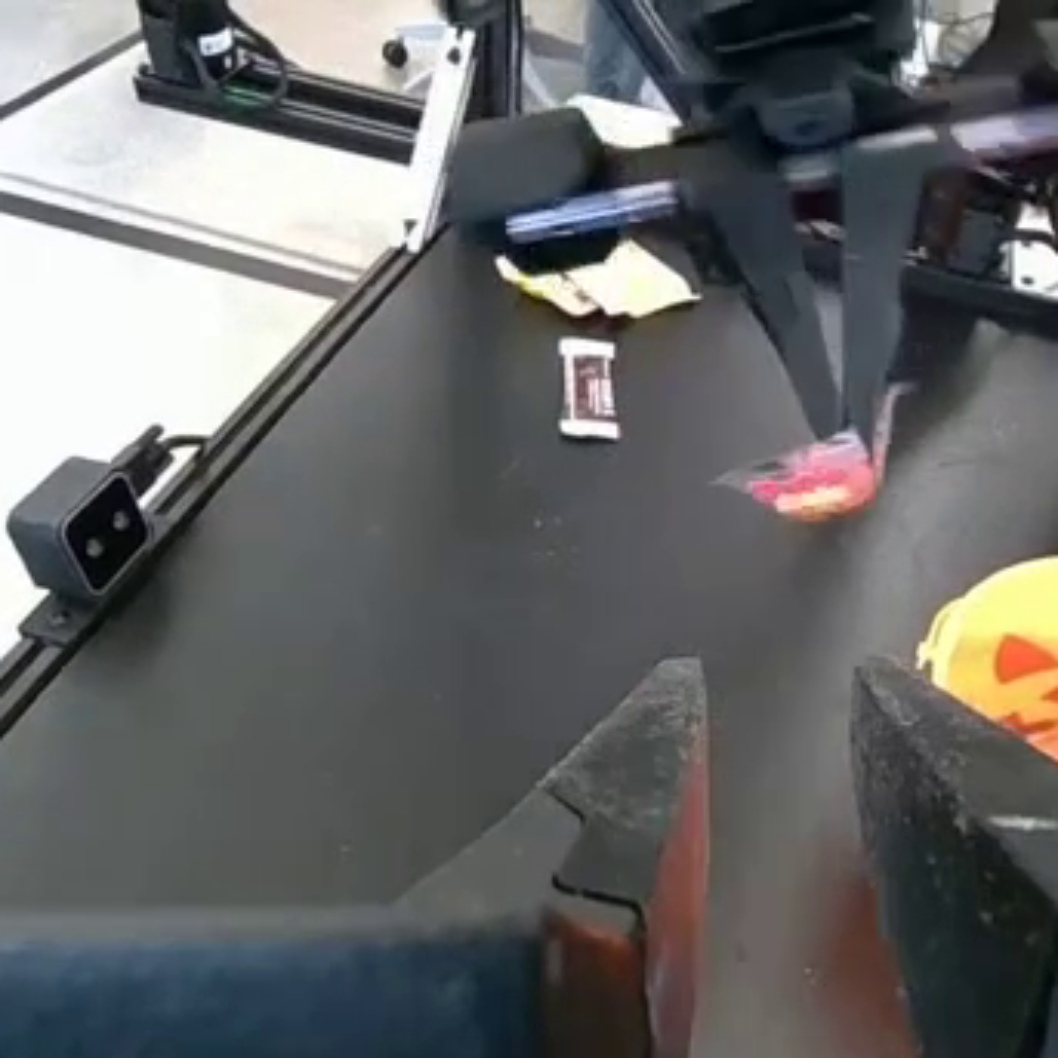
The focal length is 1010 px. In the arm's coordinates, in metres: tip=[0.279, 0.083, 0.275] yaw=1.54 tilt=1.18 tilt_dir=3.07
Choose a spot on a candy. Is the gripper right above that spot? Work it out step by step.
Candy: at (809, 476)
Where the gripper would land: below the picture
Offset right in the picture ≈ 0.029 m
Offset up in the picture ≈ 0.127 m
Picture right, in the arm's axes = (cos(yaw), sin(yaw)) = (cos(1.54), sin(1.54)) = (0.031, 1.000)
Picture up, in the arm's axes = (-sin(yaw), cos(yaw)) = (-1.000, 0.031)
Move = offset right × picture right + offset up × picture up = 0.029 × (0.031, 1.000) + 0.127 × (-1.000, 0.031) = (-0.126, 0.033) m
Target = tip + move = (0.279, 0.083) + (-0.126, 0.033) = (0.153, 0.116) m
Distance to move = √((-0.126)² + 0.033²) = 0.130 m
Lined up (within 0.02 m)? 0.130 ≥ 0.02, so no
